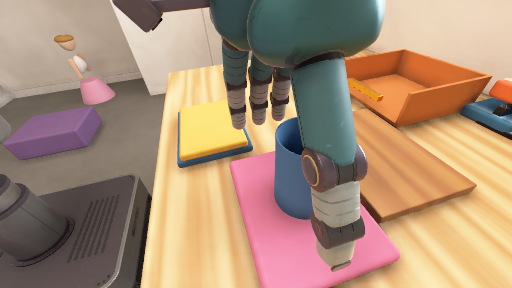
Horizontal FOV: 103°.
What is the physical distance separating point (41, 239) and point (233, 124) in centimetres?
89.2

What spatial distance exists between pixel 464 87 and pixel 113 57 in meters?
3.32

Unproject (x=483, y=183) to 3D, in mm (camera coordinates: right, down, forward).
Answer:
(387, 67, 347)

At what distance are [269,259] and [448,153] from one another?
414mm

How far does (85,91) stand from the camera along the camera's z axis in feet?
7.40

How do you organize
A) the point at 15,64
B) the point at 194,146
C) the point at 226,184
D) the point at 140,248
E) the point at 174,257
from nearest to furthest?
the point at 174,257, the point at 226,184, the point at 194,146, the point at 140,248, the point at 15,64

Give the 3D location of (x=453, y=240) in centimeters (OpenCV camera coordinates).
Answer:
(27.2, 13.3, 28.1)

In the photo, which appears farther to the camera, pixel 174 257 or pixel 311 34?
pixel 174 257

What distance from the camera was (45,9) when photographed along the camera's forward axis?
7.232 feet

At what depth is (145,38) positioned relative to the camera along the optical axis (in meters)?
2.03

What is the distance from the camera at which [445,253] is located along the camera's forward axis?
26.9 centimetres

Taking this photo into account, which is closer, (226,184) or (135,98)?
(226,184)

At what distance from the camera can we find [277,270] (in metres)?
0.25

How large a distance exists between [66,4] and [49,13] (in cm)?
21.3

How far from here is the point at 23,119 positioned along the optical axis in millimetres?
2143

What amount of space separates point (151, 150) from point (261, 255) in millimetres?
1589

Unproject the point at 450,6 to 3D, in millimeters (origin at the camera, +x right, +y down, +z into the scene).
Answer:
(561, -397, 588)

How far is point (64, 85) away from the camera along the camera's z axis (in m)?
2.65

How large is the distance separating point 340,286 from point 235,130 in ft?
1.06

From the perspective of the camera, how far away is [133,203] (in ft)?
2.96

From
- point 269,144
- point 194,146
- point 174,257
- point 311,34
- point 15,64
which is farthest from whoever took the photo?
point 15,64

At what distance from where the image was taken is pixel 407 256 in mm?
269

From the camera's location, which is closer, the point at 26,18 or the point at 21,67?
the point at 26,18
